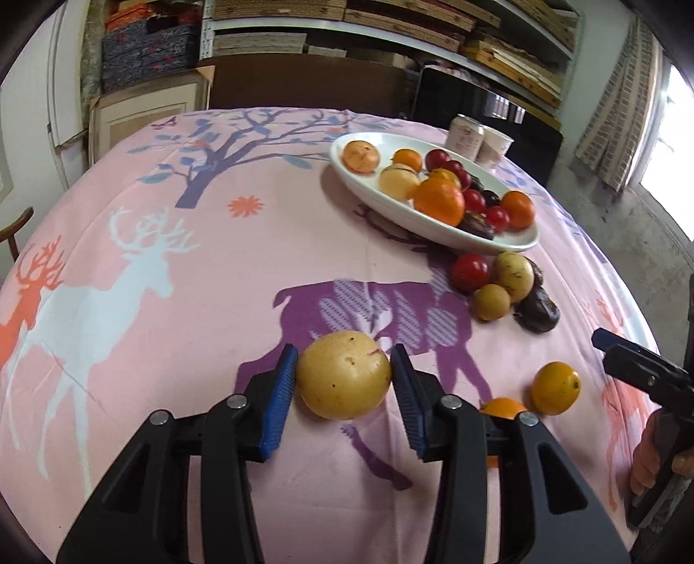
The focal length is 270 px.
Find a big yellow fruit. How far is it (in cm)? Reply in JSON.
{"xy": [343, 371], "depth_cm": 10.2}
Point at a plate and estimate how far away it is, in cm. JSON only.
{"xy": [362, 185], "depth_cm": 20.2}
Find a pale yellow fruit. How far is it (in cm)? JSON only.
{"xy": [512, 269], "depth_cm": 17.4}
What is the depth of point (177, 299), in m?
0.147
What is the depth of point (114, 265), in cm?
14.6
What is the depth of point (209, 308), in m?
0.149
